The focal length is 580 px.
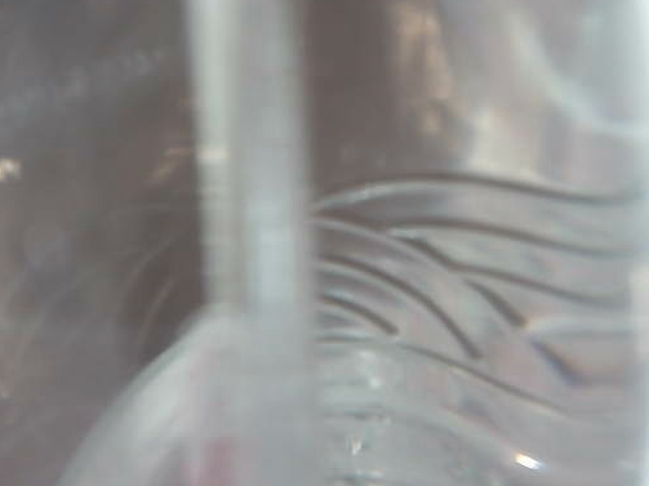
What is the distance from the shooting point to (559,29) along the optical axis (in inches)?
8.17

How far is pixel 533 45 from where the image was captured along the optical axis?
21.2cm

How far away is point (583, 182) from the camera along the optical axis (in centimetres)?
21.7

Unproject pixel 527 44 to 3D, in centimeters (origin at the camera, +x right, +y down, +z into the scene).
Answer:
(7.5, -7.4, 21.3)

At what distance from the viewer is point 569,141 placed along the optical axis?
0.711 ft

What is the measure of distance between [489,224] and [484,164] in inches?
0.93

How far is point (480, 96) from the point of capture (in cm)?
22.0

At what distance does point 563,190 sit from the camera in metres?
0.221

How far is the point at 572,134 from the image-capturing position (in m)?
0.216

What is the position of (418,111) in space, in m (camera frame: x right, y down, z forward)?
(0.036, -0.050, 0.221)

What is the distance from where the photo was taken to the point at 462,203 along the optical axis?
22.5cm

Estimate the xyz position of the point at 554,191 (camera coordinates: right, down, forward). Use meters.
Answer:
(0.089, -0.020, 0.222)

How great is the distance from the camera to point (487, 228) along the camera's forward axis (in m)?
0.225
